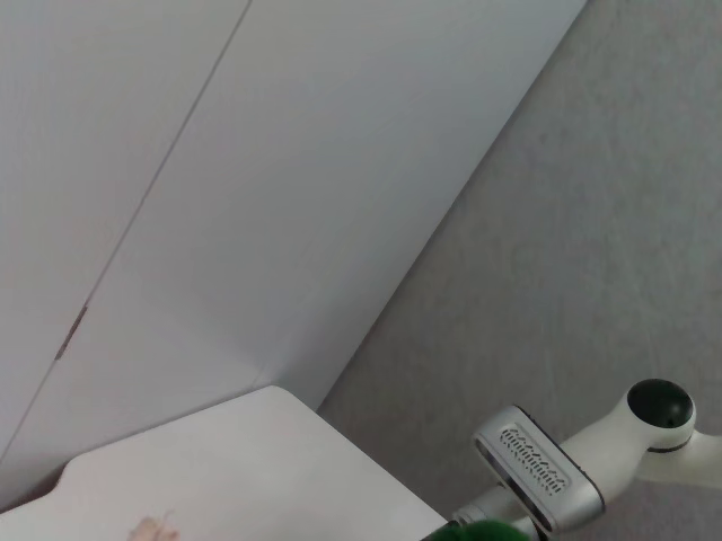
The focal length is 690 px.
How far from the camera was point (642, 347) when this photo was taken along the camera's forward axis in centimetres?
106.1

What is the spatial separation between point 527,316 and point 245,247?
2.137 ft

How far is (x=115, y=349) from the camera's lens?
1.726ft

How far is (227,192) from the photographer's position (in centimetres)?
52.1

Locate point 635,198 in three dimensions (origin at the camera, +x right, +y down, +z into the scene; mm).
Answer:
(424, -112, 1042)

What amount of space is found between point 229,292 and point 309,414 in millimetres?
313

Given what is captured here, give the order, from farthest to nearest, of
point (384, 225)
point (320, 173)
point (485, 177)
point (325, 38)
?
point (485, 177) → point (384, 225) → point (320, 173) → point (325, 38)

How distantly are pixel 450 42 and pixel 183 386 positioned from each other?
437mm

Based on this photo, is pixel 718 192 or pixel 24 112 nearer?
pixel 24 112

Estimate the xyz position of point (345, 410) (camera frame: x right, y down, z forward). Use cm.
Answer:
(-1.4, 25.4, 126.7)

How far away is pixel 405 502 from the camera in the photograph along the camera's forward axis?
2.693ft

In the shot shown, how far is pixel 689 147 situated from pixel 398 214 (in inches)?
17.69

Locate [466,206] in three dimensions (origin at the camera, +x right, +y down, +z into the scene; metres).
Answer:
(0.187, -0.111, 1.138)

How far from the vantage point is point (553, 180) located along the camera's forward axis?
3.553 feet

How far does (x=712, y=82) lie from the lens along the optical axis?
987mm

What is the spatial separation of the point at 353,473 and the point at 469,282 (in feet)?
1.475

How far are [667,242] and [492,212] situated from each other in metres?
0.262

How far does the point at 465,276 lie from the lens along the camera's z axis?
3.781 feet

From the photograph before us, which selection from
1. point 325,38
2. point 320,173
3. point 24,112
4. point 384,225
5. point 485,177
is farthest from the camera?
point 485,177

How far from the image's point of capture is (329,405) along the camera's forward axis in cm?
127.8

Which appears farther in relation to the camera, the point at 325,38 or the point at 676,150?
the point at 676,150

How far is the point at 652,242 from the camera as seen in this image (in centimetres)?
104.0

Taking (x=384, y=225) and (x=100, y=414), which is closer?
(x=100, y=414)
